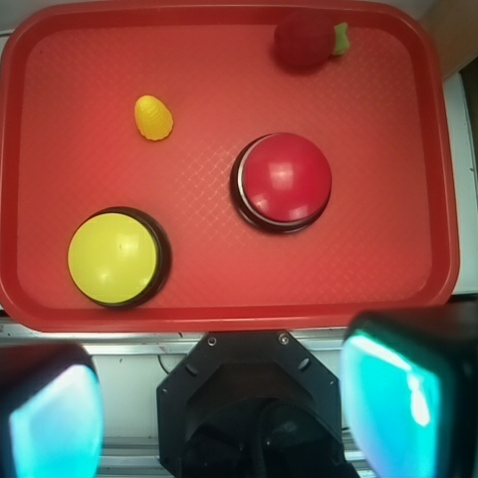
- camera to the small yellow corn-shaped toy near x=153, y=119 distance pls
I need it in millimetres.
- It's about 267 mm away.
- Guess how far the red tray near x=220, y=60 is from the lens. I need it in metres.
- I'd say 0.302 m.
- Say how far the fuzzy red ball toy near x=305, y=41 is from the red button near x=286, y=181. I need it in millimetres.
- Looks like 130 mm.
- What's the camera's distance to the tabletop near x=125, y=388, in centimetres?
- Estimated at 28.3 cm.
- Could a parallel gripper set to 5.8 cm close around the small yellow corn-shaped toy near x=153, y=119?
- Yep.
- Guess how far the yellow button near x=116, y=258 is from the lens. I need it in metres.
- Depth: 0.251 m.
